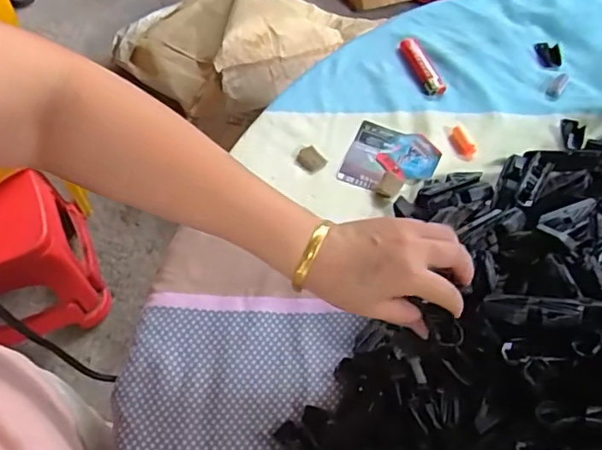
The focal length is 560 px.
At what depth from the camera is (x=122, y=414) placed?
1.426 ft

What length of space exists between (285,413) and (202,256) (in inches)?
6.17

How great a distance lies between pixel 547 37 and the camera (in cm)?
70.5

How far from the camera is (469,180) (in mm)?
555

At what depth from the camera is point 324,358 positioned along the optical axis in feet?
1.550

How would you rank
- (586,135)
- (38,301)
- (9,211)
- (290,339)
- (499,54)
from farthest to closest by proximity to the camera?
(38,301) → (9,211) → (499,54) → (586,135) → (290,339)

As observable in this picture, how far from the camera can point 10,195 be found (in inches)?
43.61

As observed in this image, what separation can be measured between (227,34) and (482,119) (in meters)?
0.848

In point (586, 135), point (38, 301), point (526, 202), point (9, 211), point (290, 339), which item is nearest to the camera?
point (290, 339)

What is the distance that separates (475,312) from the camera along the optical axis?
1.525 feet

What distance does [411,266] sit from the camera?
1.260 feet

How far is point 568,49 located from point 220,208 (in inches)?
21.55

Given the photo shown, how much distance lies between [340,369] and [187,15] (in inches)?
54.26

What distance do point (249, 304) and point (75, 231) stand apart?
3.107 feet

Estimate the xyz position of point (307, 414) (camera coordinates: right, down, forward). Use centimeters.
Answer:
(0.5, 14.9, 43.9)

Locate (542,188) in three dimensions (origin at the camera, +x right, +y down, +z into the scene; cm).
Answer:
(23.9, -3.6, 55.5)

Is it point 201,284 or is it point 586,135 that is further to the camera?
point 586,135

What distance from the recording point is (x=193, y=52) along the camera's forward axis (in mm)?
1580

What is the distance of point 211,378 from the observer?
1.488 ft

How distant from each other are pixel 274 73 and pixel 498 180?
0.936 meters

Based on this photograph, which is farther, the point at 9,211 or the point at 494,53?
the point at 9,211

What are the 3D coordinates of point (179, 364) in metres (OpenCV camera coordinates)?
(-0.099, 0.114, 0.457)

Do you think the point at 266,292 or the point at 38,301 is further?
the point at 38,301
